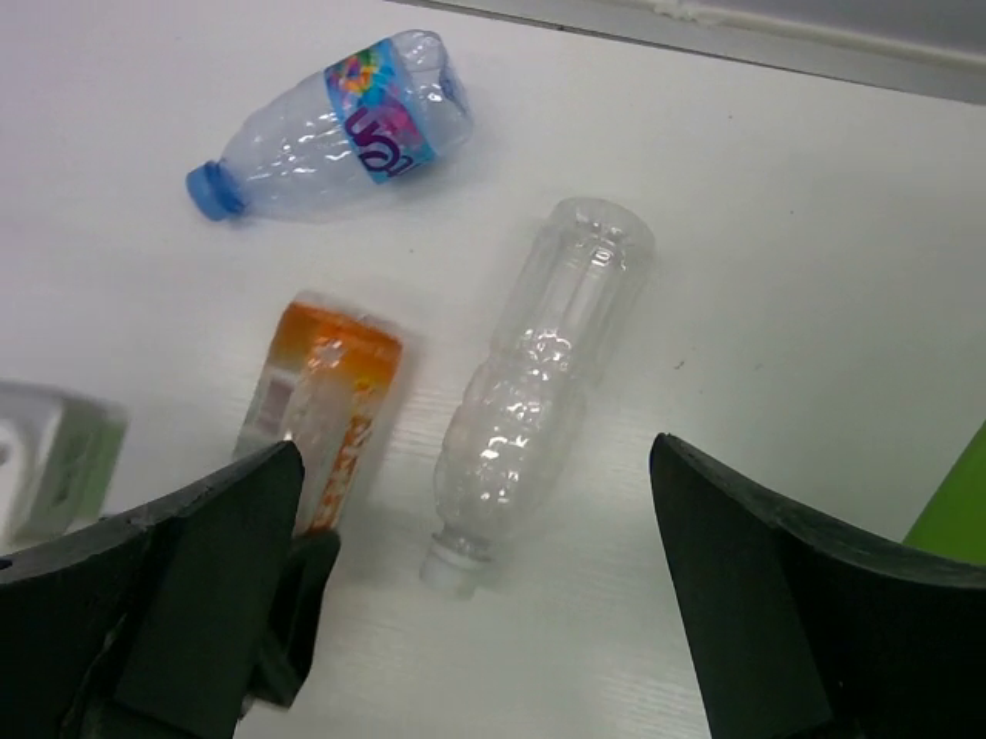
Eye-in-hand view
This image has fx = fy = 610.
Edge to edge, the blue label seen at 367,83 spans 3.7 cm.
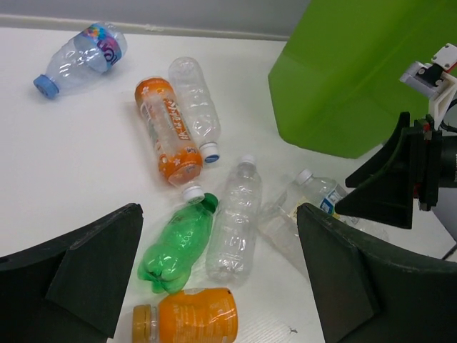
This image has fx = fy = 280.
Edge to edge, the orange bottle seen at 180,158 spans 5.8 cm.
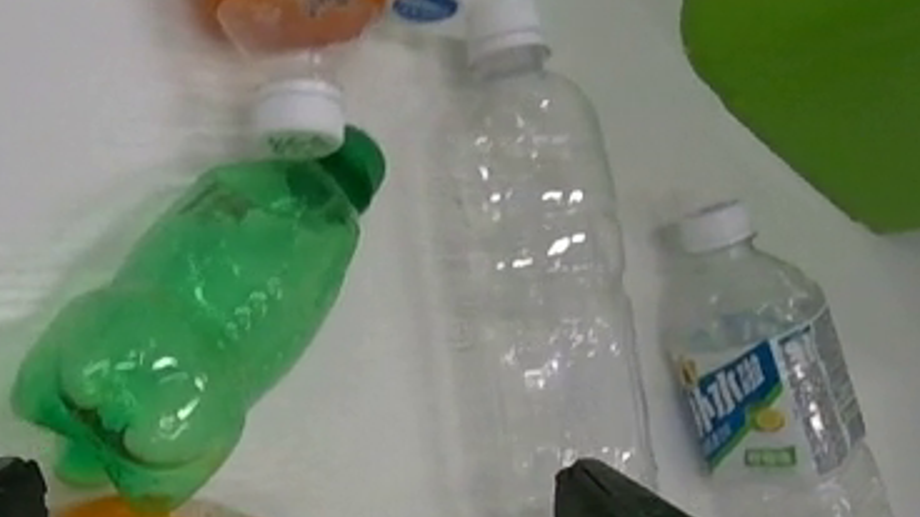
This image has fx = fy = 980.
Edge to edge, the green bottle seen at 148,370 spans 5.6 cm.
